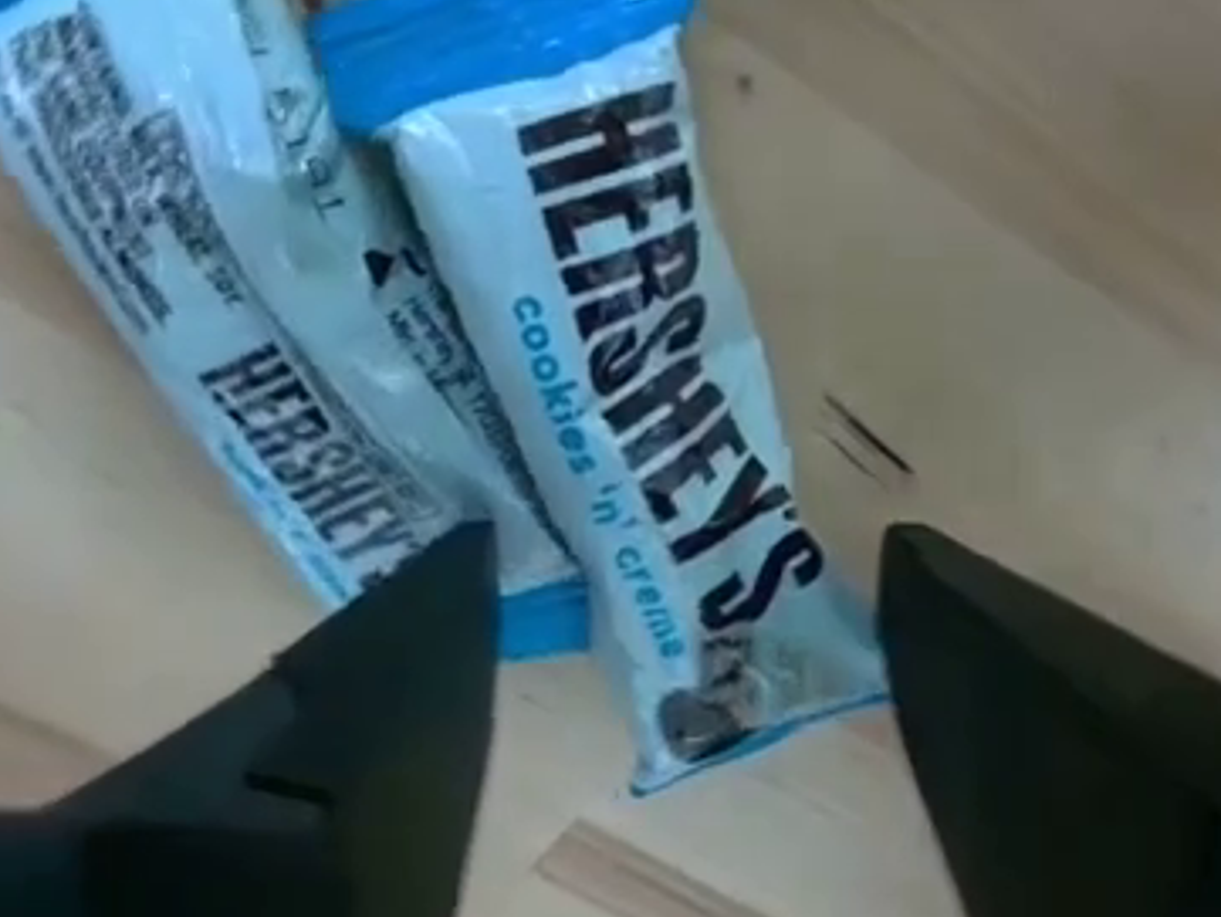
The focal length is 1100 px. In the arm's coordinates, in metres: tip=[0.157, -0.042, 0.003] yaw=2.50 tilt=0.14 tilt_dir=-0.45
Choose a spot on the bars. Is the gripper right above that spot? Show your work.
Bars: pixel (519, 377)
Spot straight below the gripper: (721, 587)
Gap right in the image ≈ -0.018 m
Gap up in the image ≈ 0.024 m
Image right, in the arm's axes = (cos(yaw), sin(yaw)) = (cos(2.50), sin(2.50)) = (-0.801, 0.598)
Image up, in the arm's axes = (-sin(yaw), cos(yaw)) = (-0.598, -0.801)
Move = gap right × image right + gap up × image up = -0.018 × (-0.801, 0.598) + 0.024 × (-0.598, -0.801) = (0.000, -0.030) m
New position = tip + move = (0.157, -0.042) + (0.000, -0.030) = (0.157, -0.072) m
Distance to move = √(0.000² + (-0.030)²) = 0.030 m
Lined up (within 0.02 m)? 0.030 ≥ 0.02, so no
